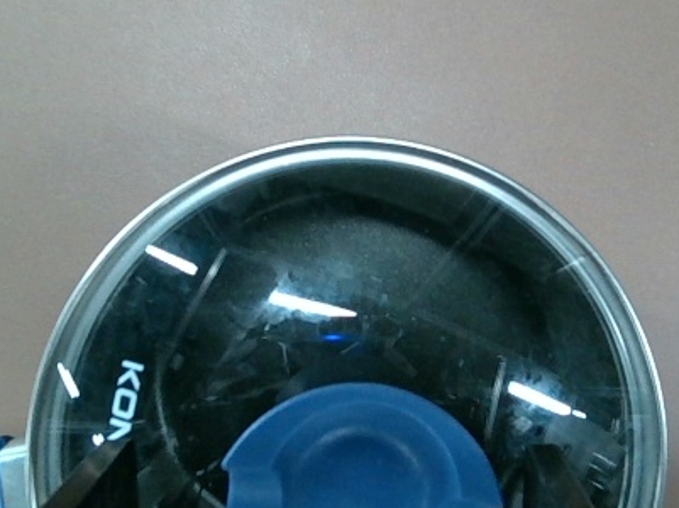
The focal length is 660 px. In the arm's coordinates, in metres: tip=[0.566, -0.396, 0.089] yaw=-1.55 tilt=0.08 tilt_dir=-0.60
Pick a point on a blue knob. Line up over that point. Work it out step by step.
Blue knob: at (353, 488)
Where the gripper would land: (333, 455)
Offset right in the picture ~ 0.004 m
Offset up in the picture ~ 0.004 m
Picture right, in the arm's axes = (cos(yaw), sin(yaw)) = (cos(-1.55), sin(-1.55)) = (0.021, -1.000)
Picture up, in the arm's axes = (-sin(yaw), cos(yaw)) = (1.000, 0.021)
Move = offset right * picture right + offset up * picture up = 0.004 * (0.021, -1.000) + 0.004 * (1.000, 0.021) = (0.004, -0.004) m
Goal = tip + move = (0.566, -0.396) + (0.004, -0.004) = (0.570, -0.400) m
Length of the move = sqrt(0.004**2 + (-0.004)**2) = 0.006 m
Lined up to begin with (within 0.02 m)? 0.006 < 0.02, so yes
